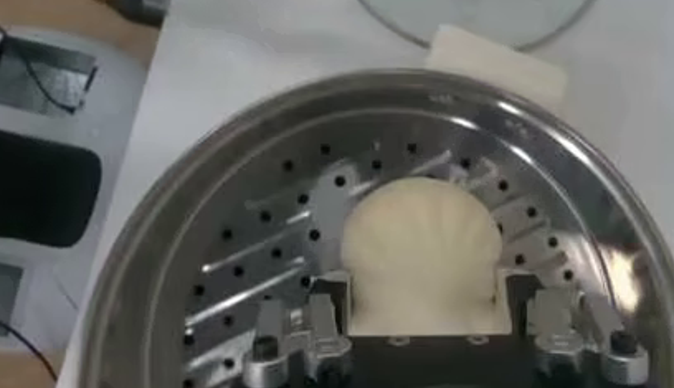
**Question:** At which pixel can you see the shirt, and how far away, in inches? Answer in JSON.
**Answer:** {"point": null, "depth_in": null}

**Question:** How far away from the viewer does point <504, 364> sit, in inches? Answer in JSON.
**Answer:** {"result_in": 5.9}

**Question:** From the camera's point of view, is the smooth cream-white baozi more than 19in away? Answer in JSON.
**Answer:** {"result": false}

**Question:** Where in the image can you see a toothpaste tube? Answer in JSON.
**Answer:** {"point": null}

**Question:** If I'm looking through this camera, how far away is point <180, 299>, in inches? Answer in JSON.
**Answer:** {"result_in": 13.2}

